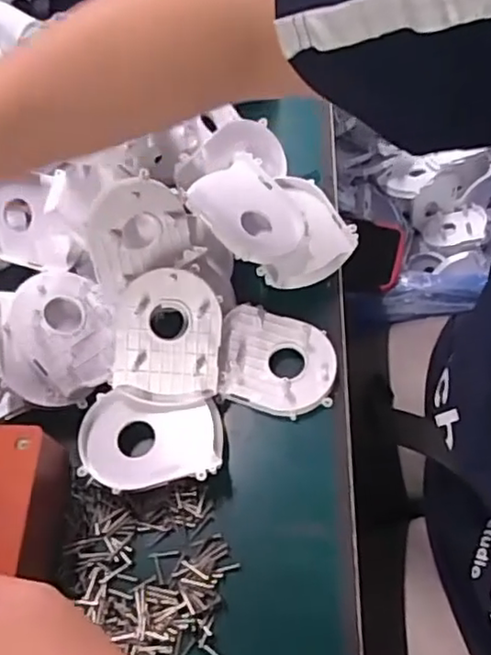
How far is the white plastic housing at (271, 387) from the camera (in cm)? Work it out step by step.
Endpoints: (222, 363), (337, 363)
Actual span ≈ 7.7 cm
Span in pixels = 337 − 222 = 115 px
Focal length ≈ 630 px
Depth = focal length × actual span / span in pixels = 630 × 7.7 / 115 = 42.2 cm
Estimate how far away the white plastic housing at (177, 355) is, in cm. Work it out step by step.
Endpoints: (167, 268), (167, 403)
Actual span ≈ 8.3 cm
Span in pixels = 403 − 268 = 135 px
Depth = focal length × actual span / span in pixels = 630 × 8.3 / 135 = 38.7 cm
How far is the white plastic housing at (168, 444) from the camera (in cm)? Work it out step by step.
Endpoints: (77, 441), (223, 441)
Actual span ≈ 9.0 cm
Span in pixels = 223 − 77 = 146 px
Depth = focal length × actual span / span in pixels = 630 × 9.0 / 146 = 38.8 cm
